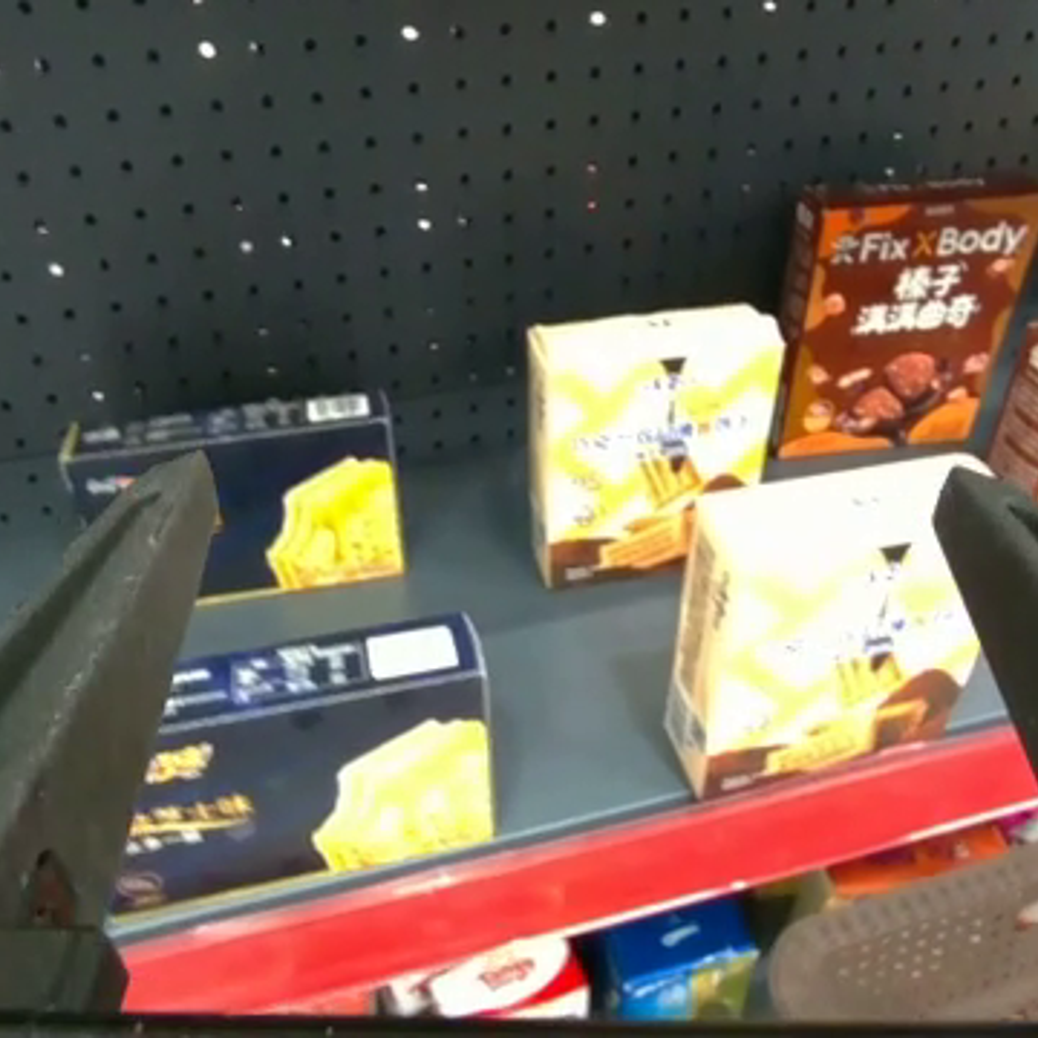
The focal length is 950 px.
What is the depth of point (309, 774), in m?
0.370
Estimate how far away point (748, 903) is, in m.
0.756
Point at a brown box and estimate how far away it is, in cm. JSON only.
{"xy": [912, 249], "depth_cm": 55.8}
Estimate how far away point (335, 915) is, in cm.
40.8
